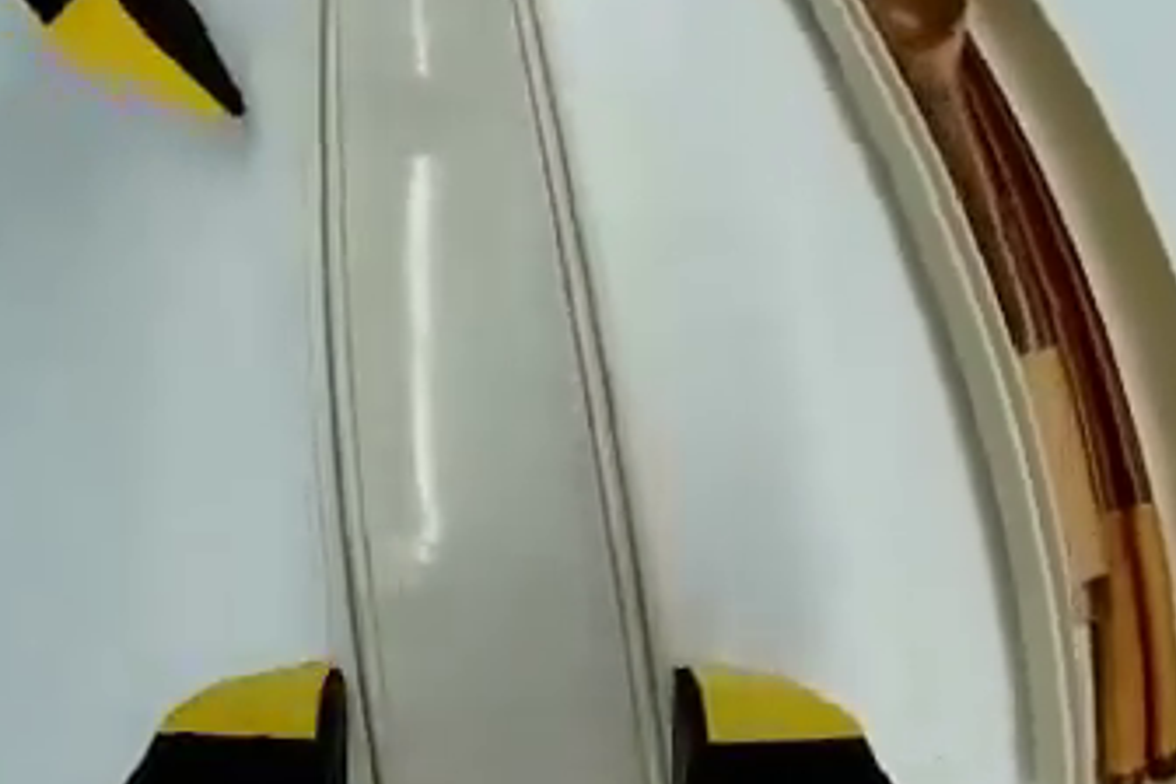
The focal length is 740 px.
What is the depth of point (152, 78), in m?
0.15
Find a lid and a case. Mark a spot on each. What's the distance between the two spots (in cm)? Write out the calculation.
Lid: at (463, 446), depth: about 14.0 cm
Case: at (943, 229), depth: about 12.2 cm
Offset in the image plane: about 10.1 cm
Depth offset = 14.0 - 12.2 = 1.8 cm
Distance = sqrt(offset in the image plane^2 + depth offset^2) = sqrt(10.1^2 + 1.8^2) = 10.3 cm
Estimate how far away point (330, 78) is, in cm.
17.4
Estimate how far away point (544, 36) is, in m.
0.17
